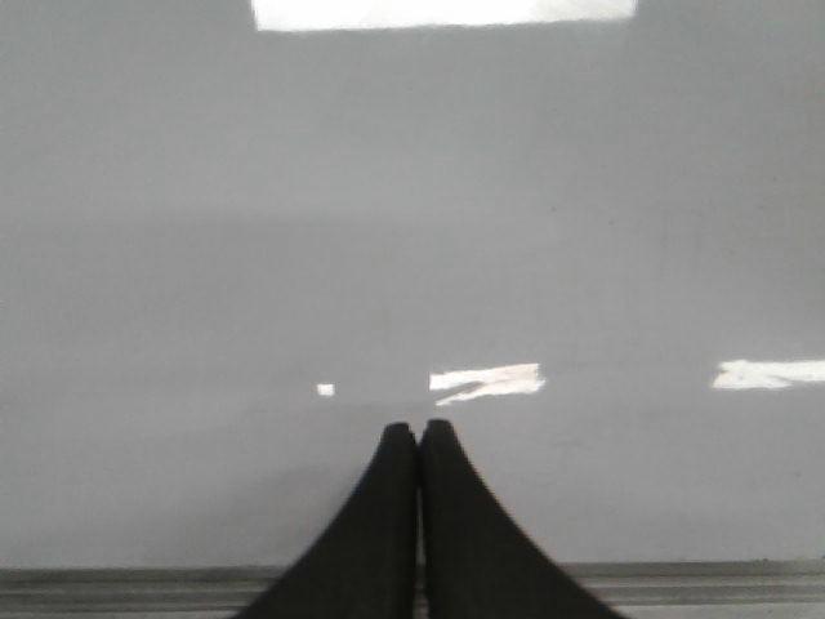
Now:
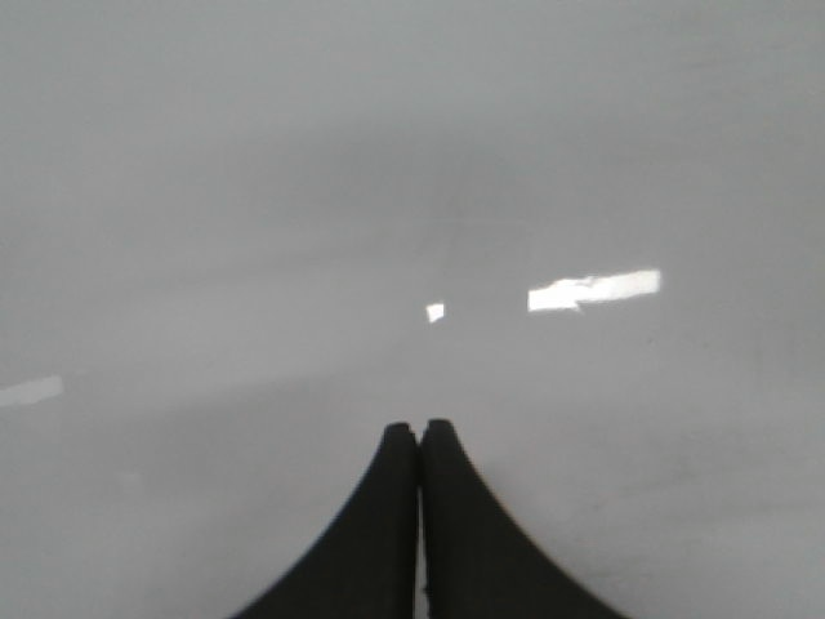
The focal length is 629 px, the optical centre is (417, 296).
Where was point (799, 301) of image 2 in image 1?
[715, 190]
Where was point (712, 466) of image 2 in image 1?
[606, 358]
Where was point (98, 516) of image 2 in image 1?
out of view
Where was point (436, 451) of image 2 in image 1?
on the gripper
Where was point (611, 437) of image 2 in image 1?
[503, 313]
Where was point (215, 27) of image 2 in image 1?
out of view
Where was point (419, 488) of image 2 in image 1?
on the gripper
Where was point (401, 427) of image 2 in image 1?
on the gripper
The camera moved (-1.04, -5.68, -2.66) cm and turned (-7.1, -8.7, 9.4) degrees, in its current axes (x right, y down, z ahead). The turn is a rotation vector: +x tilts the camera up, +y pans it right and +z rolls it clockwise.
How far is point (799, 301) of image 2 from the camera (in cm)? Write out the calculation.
Match in image 1: (715, 190)
Lens distortion: small
With the camera's turn undone = (715, 190) rotated by (7.1, 8.7, -9.4) degrees = (824, 32)
Parallax in y = 32 - 301 = -269 px
Pixels from centre = 32 - 296 = -264 px
Depth = (focal length * move down - pixels from centre * move ahead) / parallax = (629 * (-5.68) - (-264) * (-2.66)) / (-269) = (-3572.72 - 702.24) / (-269) = -4274.96 / (-269) = 15.9 cm
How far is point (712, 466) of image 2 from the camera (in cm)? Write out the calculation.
Match in image 1: (606, 358)
Lens distortion: small
With the camera's turn undone = (606, 358) rotated by (7.1, 8.7, -9.4) degrees = (717, 240)
Parallax in y = 240 - 466 = -226 px
Pixels from centre = 240 - 296 = -56 px
Depth = (focal length * move down - pixels from centre * move ahead) / parallax = (629 * (-5.68) - (-56) * (-2.66)) / (-226) = (-3572.72 - 148.96) / (-226) = -3721.68 / (-226) = 16.5 cm
